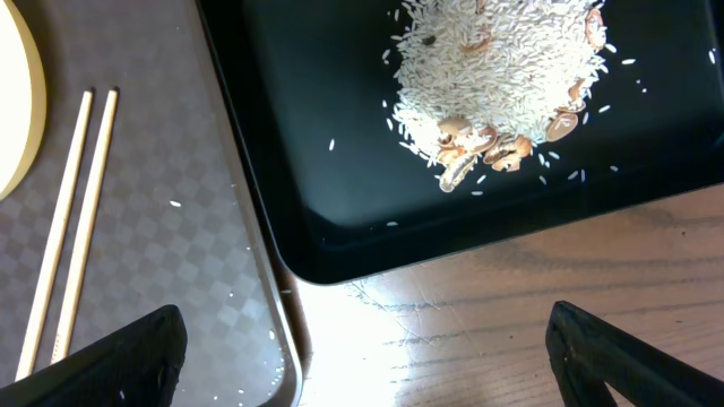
How far into the scene is the spot at pixel 663,270, counting from the camera (mm)?
Answer:
224
Out of the spot at pixel 354,372 and the spot at pixel 68,379, which one is the farther away?
Answer:
spot at pixel 354,372
need distance the spot at pixel 354,372 to the spot at pixel 532,308
Report lengths in mm.
Answer:
123
